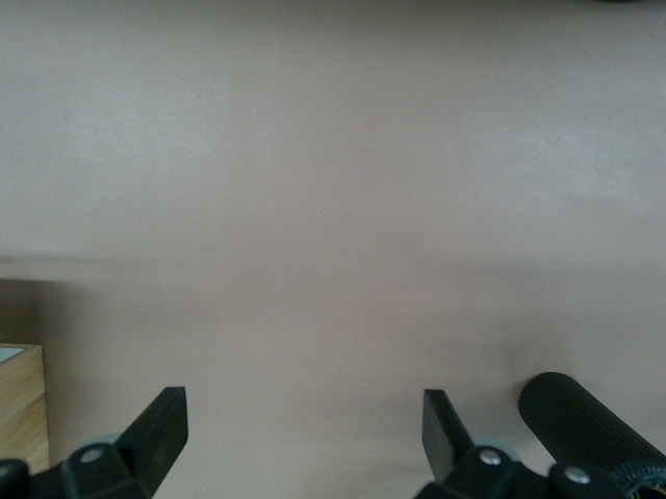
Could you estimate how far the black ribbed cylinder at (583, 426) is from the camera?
0.467 metres

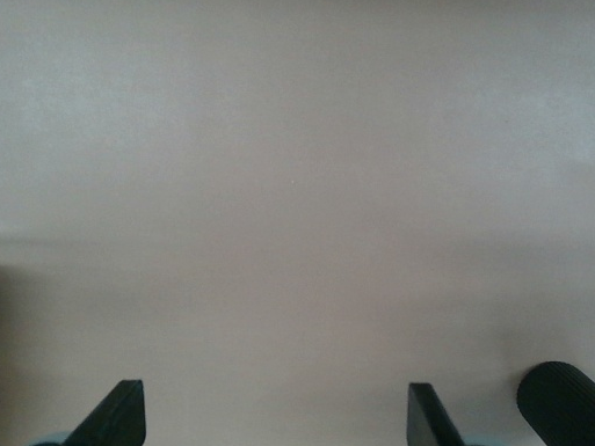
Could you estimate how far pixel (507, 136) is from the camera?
0.529 metres

